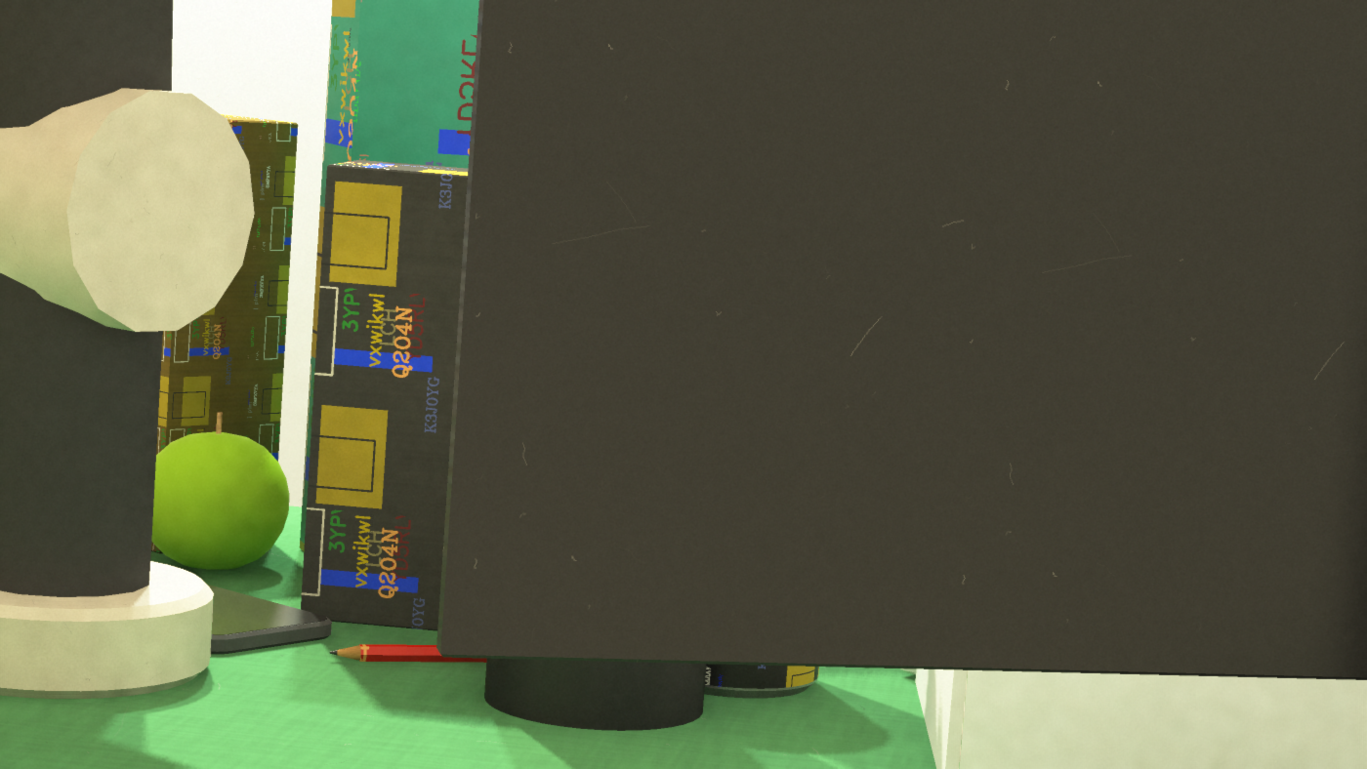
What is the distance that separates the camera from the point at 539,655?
29.76 inches

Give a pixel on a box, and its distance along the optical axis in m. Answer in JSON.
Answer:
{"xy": [383, 392], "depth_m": 1.226}

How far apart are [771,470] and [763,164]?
0.084 m

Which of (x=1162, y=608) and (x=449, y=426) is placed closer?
(x=1162, y=608)

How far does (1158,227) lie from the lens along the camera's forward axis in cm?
77.9

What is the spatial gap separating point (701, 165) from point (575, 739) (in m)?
0.372

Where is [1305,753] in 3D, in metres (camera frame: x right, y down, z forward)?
(0.226, 0.134, 1.013)

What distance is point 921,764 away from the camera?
1.063m

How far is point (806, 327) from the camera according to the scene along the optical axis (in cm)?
76.0

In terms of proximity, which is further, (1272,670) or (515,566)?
(1272,670)

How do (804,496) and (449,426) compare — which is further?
(449,426)

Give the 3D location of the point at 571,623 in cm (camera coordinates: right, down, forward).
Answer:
(-3.0, 6.5, 75.7)

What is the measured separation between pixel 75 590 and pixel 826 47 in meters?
0.462

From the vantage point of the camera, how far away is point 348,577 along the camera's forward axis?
4.057 feet

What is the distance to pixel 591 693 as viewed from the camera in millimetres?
1077

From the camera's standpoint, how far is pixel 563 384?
74.8 cm

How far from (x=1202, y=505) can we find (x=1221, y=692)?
0.776ft

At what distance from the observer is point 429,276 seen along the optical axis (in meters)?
1.219
